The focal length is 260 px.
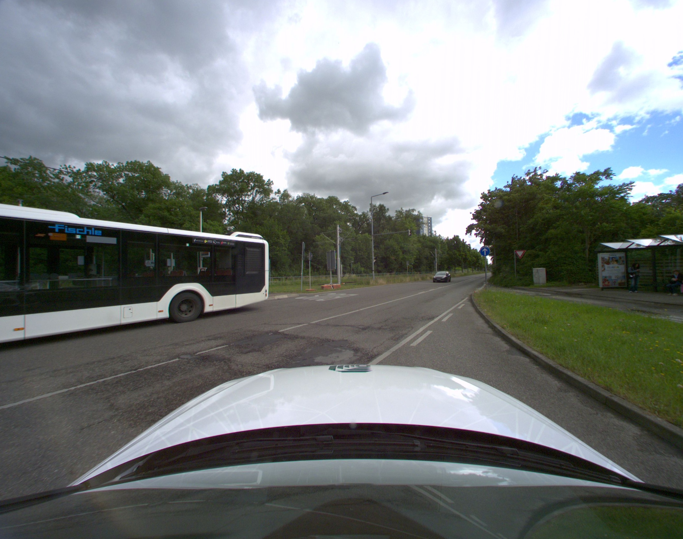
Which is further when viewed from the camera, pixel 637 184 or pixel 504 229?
pixel 504 229

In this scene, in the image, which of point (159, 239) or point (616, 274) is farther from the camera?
point (616, 274)

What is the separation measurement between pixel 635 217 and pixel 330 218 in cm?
5306

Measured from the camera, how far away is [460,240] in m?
65.7

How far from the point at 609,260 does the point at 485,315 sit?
1308cm

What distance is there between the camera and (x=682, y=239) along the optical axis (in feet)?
40.2

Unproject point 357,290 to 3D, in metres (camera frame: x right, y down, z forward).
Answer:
(0.92, 1.76, 20.49)

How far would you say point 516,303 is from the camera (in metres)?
9.78

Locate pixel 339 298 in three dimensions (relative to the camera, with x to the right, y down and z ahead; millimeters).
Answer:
(-381, 1717, 14432)

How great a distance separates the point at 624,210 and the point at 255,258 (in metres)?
23.5

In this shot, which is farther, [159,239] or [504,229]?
[504,229]

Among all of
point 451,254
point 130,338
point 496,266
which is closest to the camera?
point 130,338

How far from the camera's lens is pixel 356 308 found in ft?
35.2

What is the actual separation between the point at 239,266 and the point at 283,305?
3.19m

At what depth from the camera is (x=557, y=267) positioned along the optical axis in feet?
65.6

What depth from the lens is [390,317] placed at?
8458 millimetres

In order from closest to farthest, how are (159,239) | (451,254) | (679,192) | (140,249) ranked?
1. (159,239)
2. (140,249)
3. (679,192)
4. (451,254)

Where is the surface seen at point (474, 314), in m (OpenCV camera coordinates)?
(4.42, 1.58, 8.84)

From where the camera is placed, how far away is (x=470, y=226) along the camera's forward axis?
117 ft

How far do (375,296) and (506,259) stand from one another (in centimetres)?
2227

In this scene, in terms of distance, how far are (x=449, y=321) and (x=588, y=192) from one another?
1850 cm

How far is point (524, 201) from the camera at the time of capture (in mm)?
27621

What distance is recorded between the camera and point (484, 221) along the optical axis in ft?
113
